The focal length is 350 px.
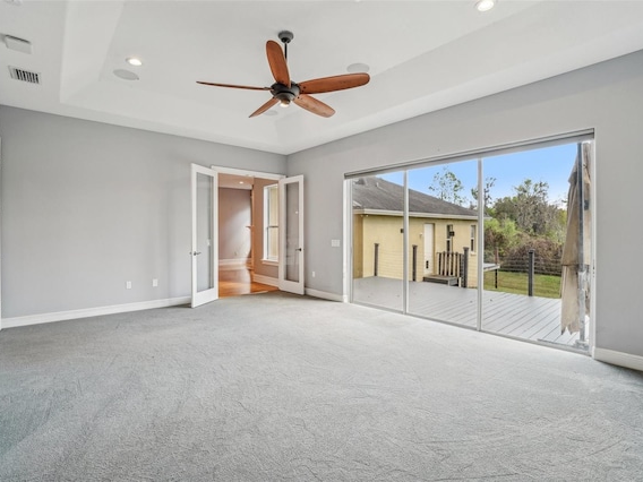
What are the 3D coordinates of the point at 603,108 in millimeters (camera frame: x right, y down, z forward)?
(2655, -1250, 3239)

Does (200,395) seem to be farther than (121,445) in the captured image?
Yes

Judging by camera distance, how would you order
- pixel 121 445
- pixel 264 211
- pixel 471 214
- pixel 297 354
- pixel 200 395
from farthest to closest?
pixel 264 211 → pixel 471 214 → pixel 297 354 → pixel 200 395 → pixel 121 445

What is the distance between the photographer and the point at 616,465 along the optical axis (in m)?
1.84

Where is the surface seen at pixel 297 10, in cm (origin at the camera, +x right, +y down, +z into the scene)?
(-21, -201, 302)

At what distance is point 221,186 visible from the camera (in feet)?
36.7

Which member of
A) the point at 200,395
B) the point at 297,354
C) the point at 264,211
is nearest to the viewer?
the point at 200,395

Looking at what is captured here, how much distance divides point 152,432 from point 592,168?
4.33m

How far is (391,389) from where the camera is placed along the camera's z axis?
2723 mm

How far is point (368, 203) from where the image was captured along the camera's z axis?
6.16 metres

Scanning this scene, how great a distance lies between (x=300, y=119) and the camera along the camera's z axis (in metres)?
5.73

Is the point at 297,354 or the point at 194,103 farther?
the point at 194,103

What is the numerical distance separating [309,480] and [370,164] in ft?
14.8

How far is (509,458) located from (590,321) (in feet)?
7.54

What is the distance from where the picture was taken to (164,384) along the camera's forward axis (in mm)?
2817

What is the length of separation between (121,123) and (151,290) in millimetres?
2543

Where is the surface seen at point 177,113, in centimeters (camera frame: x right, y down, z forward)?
(-214, -189, 514)

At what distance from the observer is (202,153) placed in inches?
237

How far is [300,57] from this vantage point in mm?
3819

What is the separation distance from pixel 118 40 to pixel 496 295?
17.2 ft

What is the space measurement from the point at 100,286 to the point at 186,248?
1342mm

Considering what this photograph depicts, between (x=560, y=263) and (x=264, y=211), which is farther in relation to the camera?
(x=264, y=211)

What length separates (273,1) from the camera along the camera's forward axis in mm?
2892
